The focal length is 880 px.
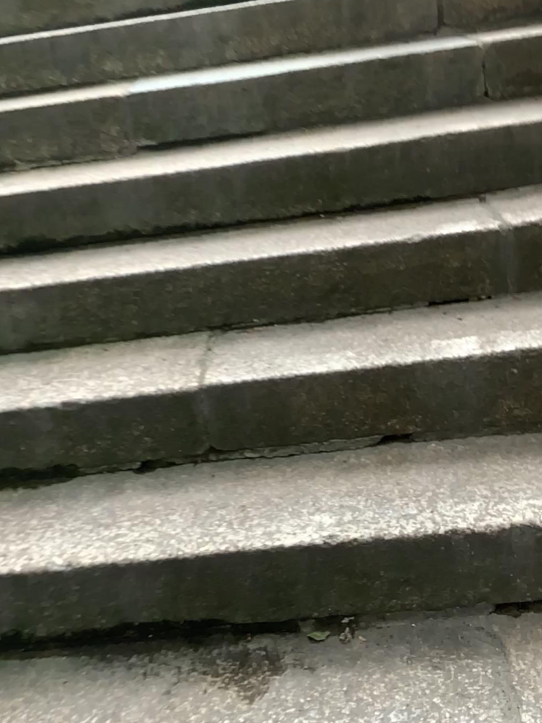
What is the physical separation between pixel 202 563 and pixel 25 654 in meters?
0.40

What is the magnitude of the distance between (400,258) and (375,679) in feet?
3.13

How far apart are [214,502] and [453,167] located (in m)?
1.12

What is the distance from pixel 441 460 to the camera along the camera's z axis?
70.4 inches

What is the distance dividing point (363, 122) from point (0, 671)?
5.63 feet

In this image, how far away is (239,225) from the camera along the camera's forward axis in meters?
2.31

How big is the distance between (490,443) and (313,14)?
5.50ft

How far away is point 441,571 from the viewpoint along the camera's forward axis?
1589mm

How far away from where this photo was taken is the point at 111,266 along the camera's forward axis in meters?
2.20

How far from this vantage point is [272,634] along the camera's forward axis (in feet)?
5.39

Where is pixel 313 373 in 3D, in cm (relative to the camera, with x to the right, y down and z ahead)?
(9, 3, 184)

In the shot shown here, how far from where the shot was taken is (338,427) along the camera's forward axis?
1842 millimetres

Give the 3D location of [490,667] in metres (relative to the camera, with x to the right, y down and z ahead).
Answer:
(0.37, 0.51, 1.51)

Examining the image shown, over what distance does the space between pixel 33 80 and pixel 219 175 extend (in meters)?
0.98

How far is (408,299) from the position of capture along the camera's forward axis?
208 cm

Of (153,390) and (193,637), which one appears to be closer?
(193,637)

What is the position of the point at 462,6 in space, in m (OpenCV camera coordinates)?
(0.61, -1.13, 2.78)

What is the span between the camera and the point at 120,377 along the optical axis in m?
1.98

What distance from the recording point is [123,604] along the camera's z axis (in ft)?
5.34
